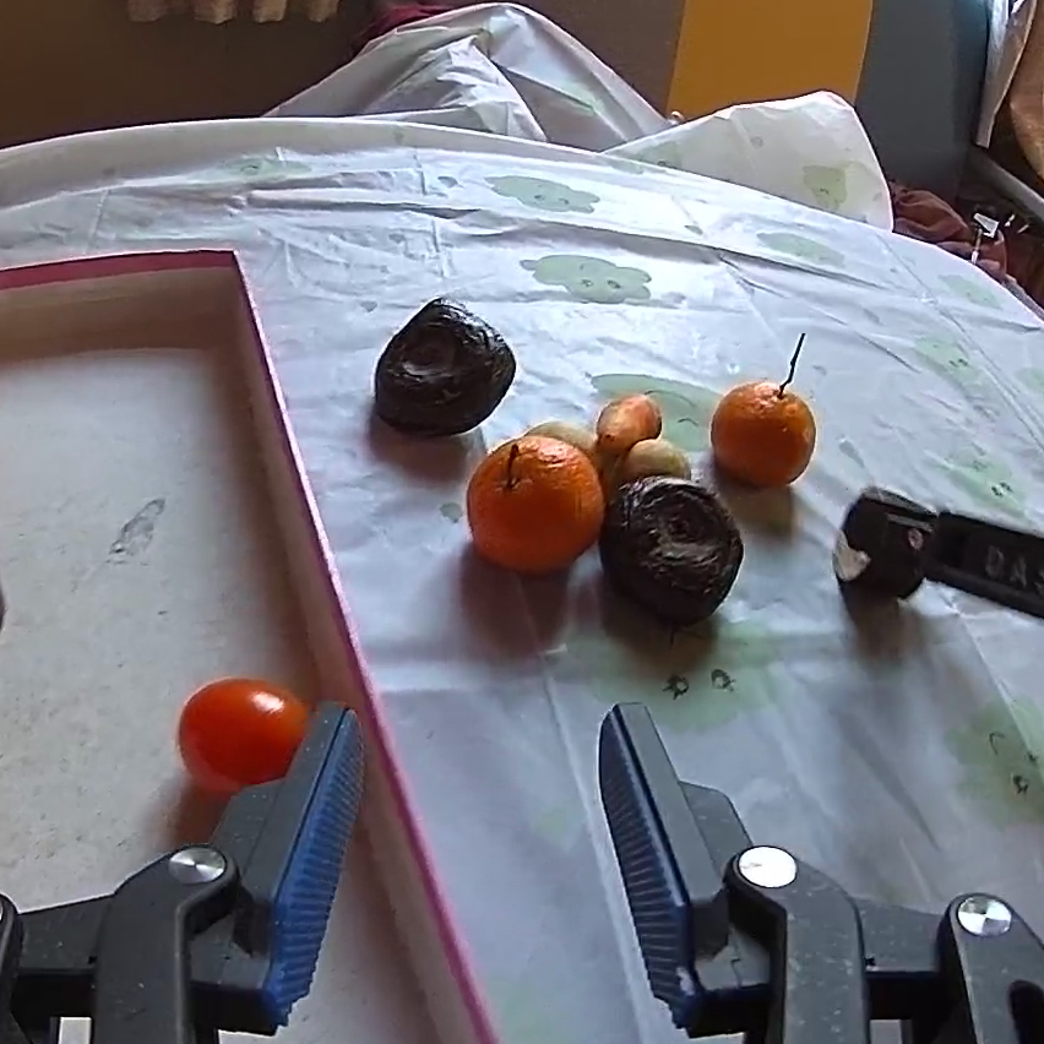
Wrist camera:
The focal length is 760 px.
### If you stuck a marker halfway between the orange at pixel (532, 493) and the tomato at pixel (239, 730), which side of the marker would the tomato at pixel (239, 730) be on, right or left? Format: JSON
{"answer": "left"}

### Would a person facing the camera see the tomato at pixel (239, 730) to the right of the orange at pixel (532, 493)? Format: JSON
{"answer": "yes"}

